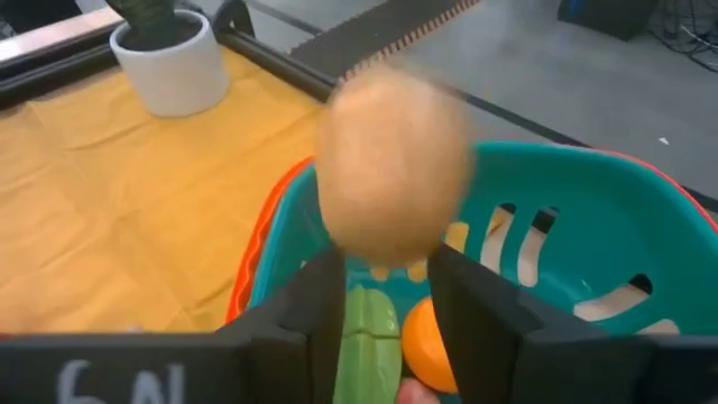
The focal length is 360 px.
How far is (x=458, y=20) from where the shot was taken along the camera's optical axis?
2.416 m

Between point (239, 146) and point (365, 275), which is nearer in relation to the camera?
point (365, 275)

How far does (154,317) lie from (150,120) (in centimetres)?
23.5

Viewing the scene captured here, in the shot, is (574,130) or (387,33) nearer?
(574,130)

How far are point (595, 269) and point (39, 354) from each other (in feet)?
0.897

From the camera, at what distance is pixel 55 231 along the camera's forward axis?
300 mm

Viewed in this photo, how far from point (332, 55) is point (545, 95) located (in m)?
1.189

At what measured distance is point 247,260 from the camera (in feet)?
0.613

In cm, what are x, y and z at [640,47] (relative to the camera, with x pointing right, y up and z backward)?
(166.2, 89.3, -211.7)

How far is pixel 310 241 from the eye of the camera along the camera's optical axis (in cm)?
22.0

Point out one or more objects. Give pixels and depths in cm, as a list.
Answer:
- tupperware [561, 241]: 24.7 cm

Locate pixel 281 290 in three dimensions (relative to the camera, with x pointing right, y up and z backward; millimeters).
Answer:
(-15, -18, -74)

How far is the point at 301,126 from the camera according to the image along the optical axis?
0.381m

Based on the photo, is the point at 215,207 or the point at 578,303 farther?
the point at 215,207

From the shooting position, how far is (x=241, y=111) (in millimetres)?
401

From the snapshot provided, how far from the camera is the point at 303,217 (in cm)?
21.0

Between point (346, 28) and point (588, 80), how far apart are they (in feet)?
4.776

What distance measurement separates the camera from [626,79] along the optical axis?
192.8cm
